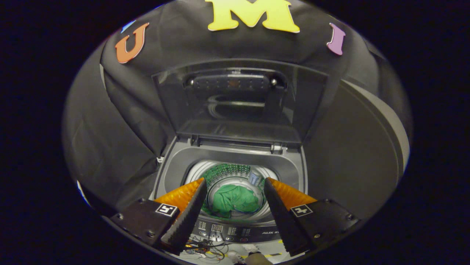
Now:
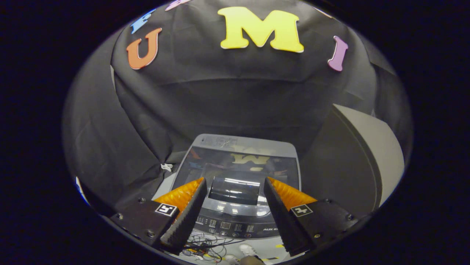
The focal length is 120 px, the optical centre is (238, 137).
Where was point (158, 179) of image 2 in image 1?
[155, 173]
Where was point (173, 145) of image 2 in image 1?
[167, 136]
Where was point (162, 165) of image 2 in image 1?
[158, 159]
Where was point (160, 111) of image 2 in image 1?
[150, 102]
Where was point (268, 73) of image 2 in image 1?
[262, 53]
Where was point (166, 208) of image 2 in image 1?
on the gripper
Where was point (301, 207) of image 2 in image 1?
on the gripper
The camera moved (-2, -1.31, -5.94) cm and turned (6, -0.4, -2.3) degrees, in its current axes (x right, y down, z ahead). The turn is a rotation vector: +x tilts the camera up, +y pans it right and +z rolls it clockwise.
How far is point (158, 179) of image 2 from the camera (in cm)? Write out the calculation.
Same point in image 1: (155, 173)
Lens distortion: too large to triangulate
Estimated depth ~ 92.1 cm
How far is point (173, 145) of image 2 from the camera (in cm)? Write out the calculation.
Same point in image 1: (167, 136)
Lens distortion: too large to triangulate
Estimated depth ~ 100.6 cm
